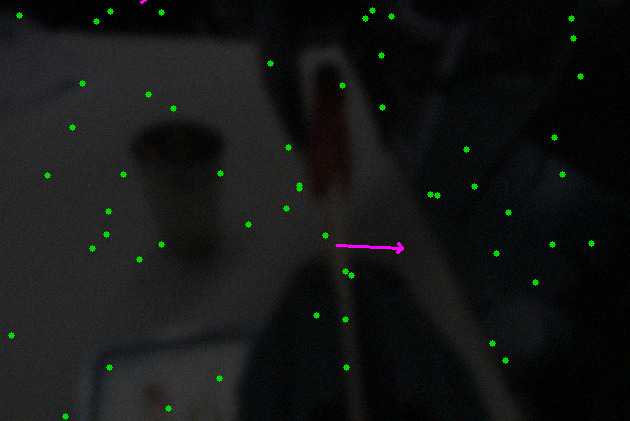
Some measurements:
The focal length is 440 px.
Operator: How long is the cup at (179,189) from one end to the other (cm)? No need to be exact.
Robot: approximately 9 centimeters
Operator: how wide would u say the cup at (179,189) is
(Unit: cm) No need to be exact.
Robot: approximately 5 centimeters
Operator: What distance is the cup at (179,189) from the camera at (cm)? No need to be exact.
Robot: approximately 27 centimeters
